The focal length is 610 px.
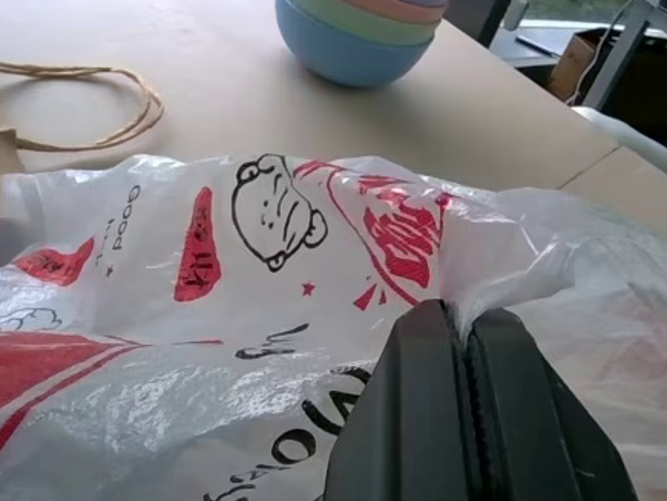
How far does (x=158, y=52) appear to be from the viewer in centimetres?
42.4

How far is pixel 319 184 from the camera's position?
0.15 metres

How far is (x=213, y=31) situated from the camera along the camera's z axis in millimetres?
468

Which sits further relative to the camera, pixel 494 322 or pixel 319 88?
pixel 319 88

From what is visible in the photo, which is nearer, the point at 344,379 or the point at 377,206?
the point at 344,379

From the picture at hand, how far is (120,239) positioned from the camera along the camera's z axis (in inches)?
7.39

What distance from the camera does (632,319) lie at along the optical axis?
4.09 inches

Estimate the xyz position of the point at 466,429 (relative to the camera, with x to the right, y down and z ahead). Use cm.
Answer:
(1.5, 2.0, 6.7)

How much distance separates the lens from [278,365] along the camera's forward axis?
11.7cm

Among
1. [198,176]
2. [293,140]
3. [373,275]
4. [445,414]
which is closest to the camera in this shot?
[445,414]

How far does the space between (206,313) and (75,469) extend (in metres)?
0.06

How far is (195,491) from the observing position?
0.10 m

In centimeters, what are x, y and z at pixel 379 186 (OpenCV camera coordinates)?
(1.1, -1.5, 14.4)

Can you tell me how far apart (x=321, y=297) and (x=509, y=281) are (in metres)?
0.06

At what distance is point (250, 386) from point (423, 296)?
0.122 feet

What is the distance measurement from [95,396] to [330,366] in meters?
0.04

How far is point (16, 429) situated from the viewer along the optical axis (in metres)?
0.11

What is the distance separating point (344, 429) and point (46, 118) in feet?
1.06

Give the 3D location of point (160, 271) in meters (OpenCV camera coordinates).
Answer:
(-0.048, 0.006, 0.174)

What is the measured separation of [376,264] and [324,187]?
2.9cm

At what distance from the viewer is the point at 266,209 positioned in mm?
159

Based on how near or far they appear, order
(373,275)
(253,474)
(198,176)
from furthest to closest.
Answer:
(198,176)
(373,275)
(253,474)

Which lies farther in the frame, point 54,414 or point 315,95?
point 315,95
